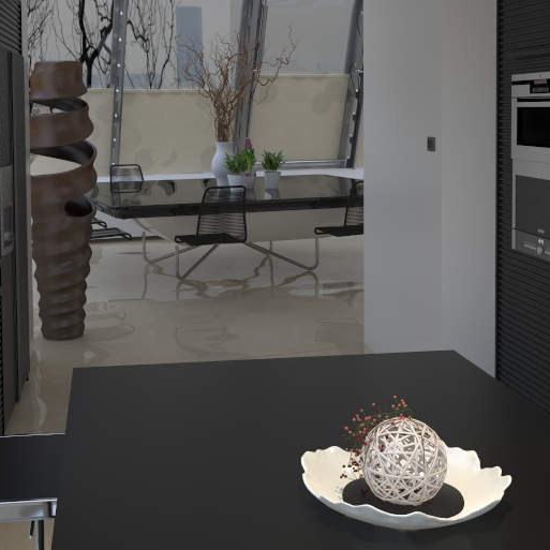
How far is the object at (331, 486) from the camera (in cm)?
159.2
